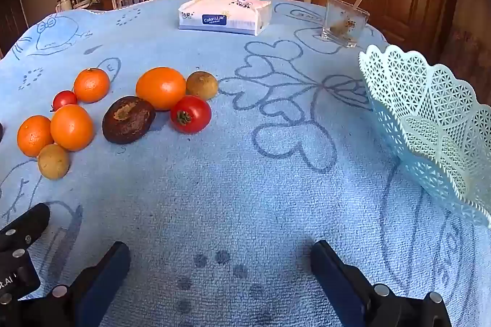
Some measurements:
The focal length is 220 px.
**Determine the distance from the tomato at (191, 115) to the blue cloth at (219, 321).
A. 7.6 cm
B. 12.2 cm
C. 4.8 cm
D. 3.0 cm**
B

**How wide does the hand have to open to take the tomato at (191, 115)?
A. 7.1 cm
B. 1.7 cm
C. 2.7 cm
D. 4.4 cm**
C

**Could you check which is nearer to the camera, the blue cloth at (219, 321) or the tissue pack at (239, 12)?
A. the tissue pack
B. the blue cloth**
B

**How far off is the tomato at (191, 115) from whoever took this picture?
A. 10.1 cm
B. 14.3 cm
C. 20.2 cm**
B

